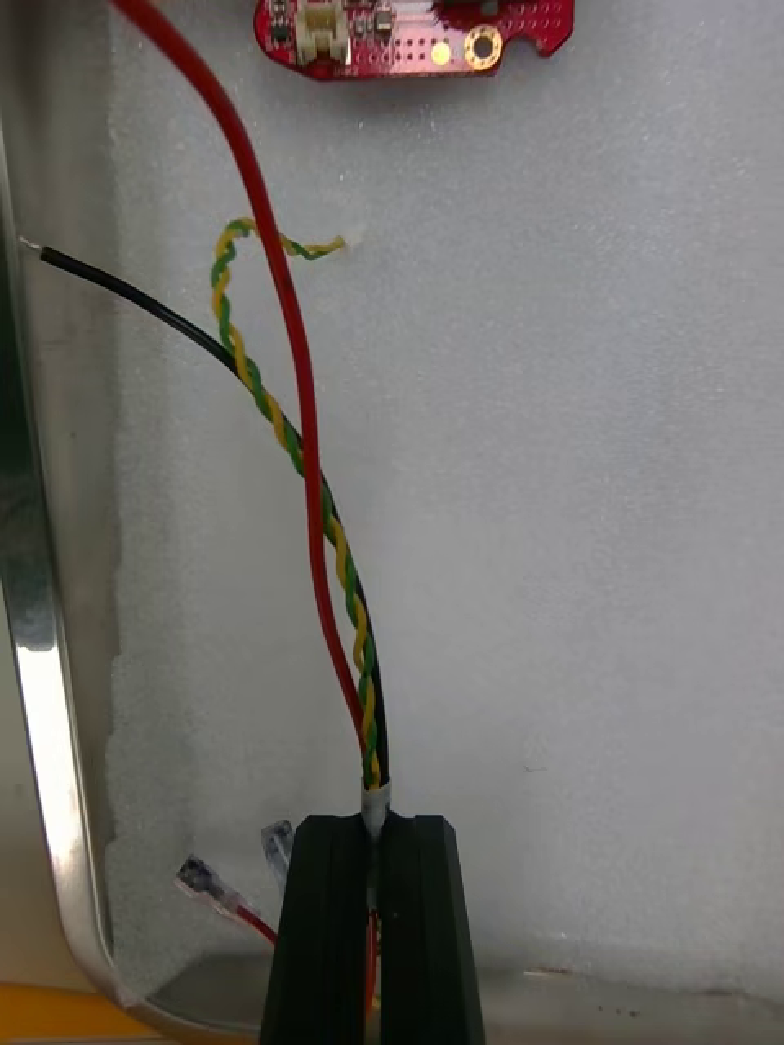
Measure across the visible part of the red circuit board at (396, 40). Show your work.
Real size ≈ 5.0 cm
Edge pixels: (258, 40), (565, 40)
Size in pixels = 565 − 258 = 307 px
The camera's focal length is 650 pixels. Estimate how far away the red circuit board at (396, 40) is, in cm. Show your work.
Distance = focal length × real size / size in pixels = 650 × 5.0 / 307 = 10.6 cm
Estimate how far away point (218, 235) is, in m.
0.122
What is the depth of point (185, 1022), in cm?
15.8
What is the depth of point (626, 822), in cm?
15.6
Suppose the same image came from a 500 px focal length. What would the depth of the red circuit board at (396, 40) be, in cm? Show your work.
Distance = focal length × real size / size in pixels = 500 × 5.0 / 307 = 8.1 cm
